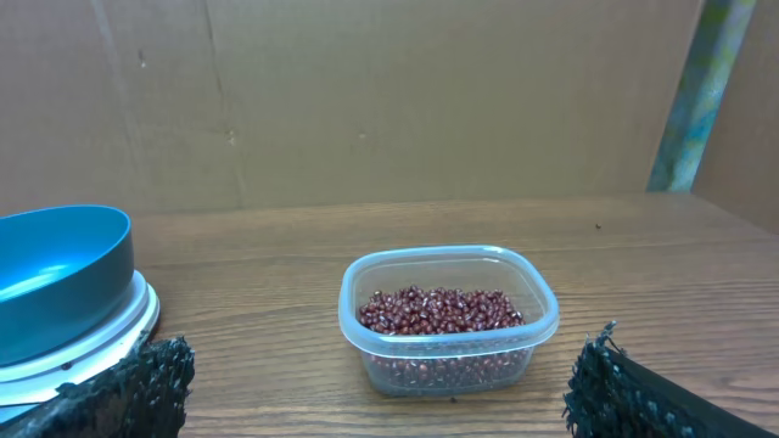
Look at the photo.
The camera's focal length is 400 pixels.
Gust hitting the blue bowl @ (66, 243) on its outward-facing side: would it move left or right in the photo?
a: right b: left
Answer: a
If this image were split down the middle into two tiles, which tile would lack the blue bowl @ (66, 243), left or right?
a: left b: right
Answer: b
